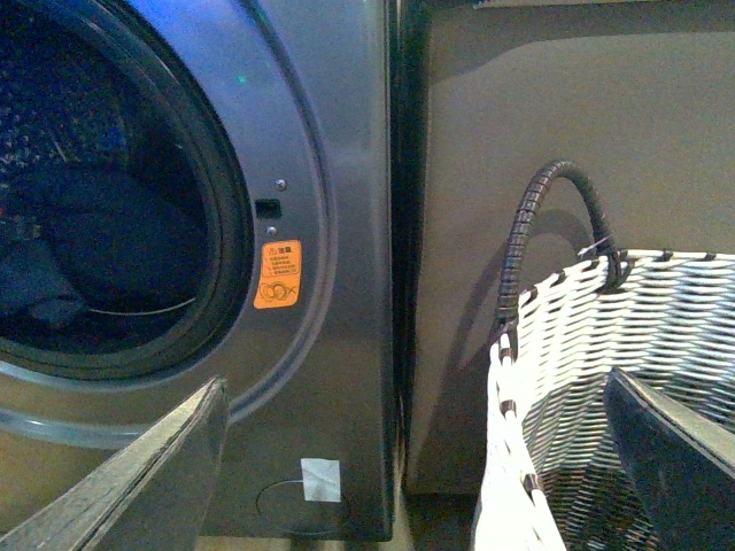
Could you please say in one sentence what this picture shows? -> The picture shows a front-loading washing machine or dryer beside a white woven basket, seen between two dark gripper fingers.
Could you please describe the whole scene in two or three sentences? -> A silver-grey front-loading machine with a large round opening fills the left side, and dark fabric can be seen inside it. On the right, a white woven basket with a dark wrapped handle stands in front of a plain grey surface. Two dark gripper fingers reach in from the lower corners.
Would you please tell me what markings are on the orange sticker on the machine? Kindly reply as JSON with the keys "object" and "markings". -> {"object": "orange sticker", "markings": "dark printed lines of text with a line drawing below them"}
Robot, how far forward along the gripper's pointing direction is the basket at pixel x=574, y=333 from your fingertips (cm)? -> Approx. 20 cm.
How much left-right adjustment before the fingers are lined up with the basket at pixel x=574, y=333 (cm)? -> That's 15 cm to the right.
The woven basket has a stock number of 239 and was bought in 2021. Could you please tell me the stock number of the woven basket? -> The woven basket's stock number is 239.
